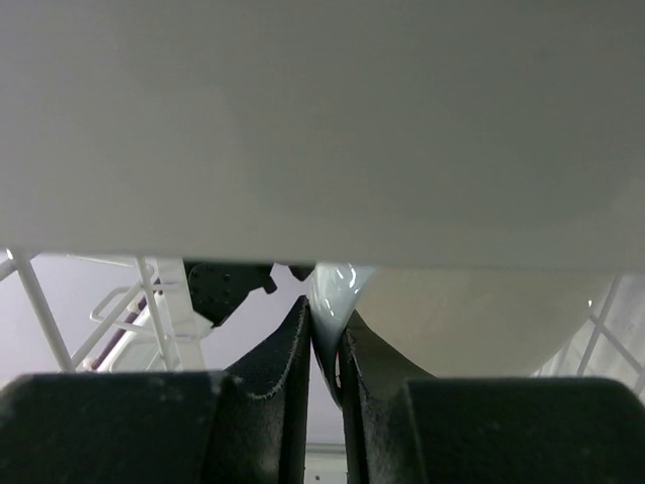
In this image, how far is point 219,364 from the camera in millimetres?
717

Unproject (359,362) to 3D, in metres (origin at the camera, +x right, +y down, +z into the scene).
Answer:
(0.006, 0.025, 0.086)

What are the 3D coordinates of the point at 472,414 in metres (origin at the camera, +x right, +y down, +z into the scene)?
(0.011, 0.013, 0.031)

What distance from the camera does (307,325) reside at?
0.12 m

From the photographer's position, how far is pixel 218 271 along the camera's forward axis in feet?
0.97

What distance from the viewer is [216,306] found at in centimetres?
31.4

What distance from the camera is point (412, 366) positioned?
3.32 inches

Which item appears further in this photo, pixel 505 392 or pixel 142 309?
pixel 142 309

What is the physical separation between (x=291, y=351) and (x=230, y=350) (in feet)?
2.15

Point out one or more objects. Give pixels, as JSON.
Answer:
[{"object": "white bowl", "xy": [474, 308]}]

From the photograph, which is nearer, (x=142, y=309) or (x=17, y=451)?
(x=17, y=451)

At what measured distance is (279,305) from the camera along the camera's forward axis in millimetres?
670

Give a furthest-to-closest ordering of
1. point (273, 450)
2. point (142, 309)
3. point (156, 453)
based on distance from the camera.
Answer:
point (142, 309) > point (273, 450) > point (156, 453)

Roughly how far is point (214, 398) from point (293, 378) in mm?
46

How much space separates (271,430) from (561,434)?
31mm

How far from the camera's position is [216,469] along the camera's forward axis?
3.7 cm

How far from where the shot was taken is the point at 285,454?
6.4cm
